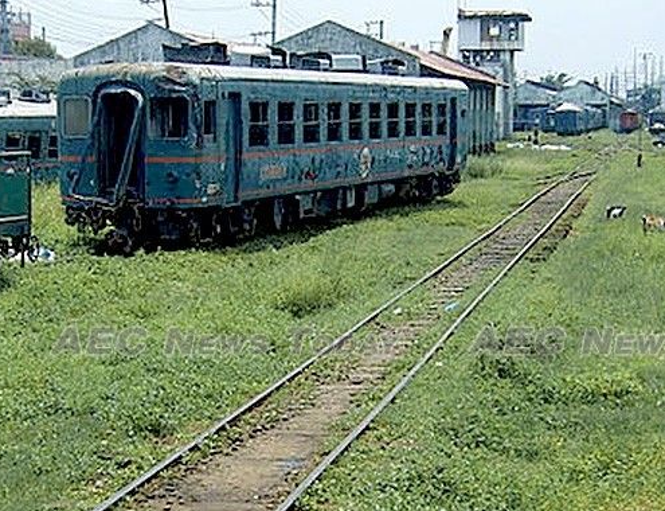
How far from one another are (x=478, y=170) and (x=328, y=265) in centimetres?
3130

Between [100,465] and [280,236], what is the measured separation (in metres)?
16.8

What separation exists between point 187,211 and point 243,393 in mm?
11098

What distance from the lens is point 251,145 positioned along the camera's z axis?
83.9 ft

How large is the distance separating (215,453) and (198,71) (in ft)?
42.7

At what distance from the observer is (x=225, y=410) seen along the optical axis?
42.6 ft

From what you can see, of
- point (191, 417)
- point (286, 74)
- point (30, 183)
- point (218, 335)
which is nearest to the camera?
point (191, 417)

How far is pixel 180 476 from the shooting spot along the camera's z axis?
10847 millimetres

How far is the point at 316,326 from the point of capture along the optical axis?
17655 mm

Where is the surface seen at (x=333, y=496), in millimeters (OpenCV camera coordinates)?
(10, 1635, 10273)

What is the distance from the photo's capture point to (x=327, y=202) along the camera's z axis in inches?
1189

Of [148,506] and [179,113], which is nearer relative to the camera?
[148,506]

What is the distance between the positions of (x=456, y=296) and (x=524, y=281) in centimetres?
199

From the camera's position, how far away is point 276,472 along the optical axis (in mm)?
11084

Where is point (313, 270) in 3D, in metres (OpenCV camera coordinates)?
(-0.27, 0.22, 21.42)

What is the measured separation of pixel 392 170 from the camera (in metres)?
33.5

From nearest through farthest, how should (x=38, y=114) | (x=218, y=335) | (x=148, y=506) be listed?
(x=148, y=506)
(x=218, y=335)
(x=38, y=114)

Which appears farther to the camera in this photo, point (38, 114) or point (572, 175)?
point (572, 175)

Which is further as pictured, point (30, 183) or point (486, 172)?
point (486, 172)

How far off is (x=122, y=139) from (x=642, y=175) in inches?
1255

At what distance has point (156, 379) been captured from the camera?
13.7 meters

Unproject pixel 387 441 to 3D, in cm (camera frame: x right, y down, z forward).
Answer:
(43, 147, 1198)

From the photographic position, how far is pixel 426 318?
18.5m
